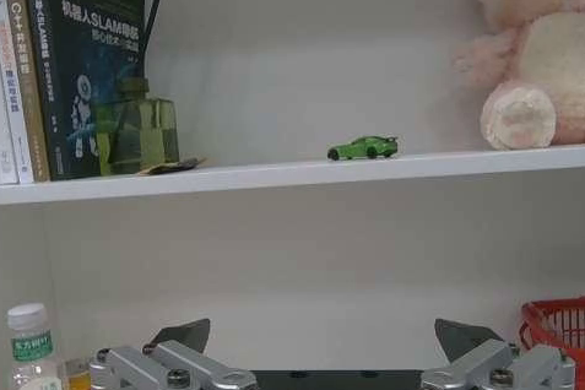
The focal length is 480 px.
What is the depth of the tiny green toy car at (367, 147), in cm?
55.2
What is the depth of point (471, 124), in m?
0.685
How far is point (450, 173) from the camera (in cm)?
46.3
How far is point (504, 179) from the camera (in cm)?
69.1
